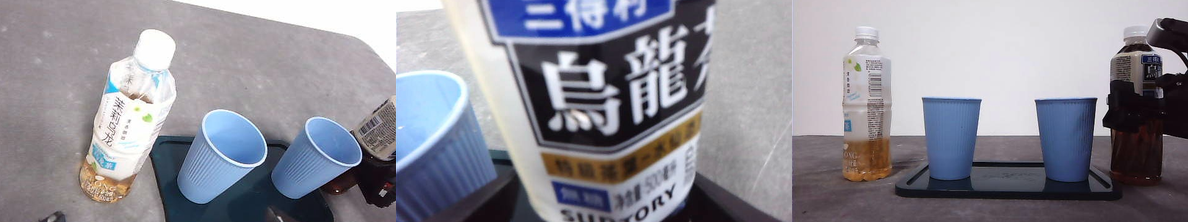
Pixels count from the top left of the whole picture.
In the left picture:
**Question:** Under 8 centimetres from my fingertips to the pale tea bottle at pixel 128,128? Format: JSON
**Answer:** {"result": false}

